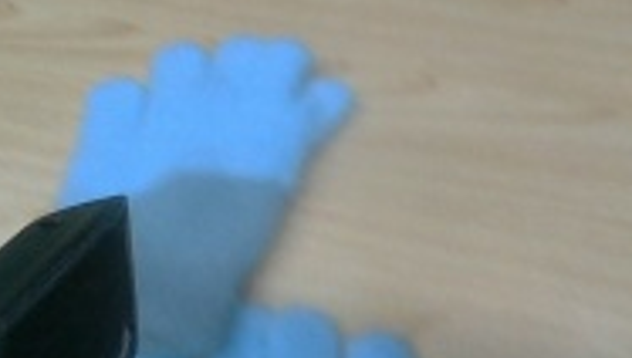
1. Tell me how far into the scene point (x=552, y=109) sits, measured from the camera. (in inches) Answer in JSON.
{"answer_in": 10.3}
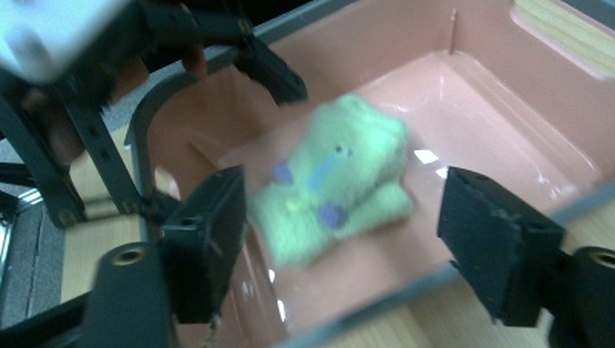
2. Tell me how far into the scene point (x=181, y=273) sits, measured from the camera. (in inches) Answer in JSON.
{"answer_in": 2.8}
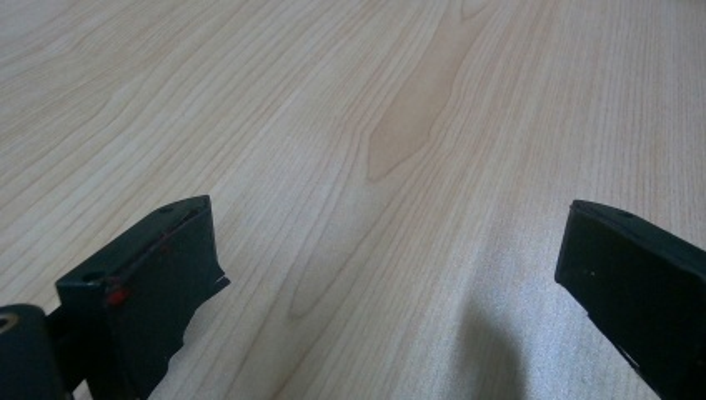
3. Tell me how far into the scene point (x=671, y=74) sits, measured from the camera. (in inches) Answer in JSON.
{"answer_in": 7.0}
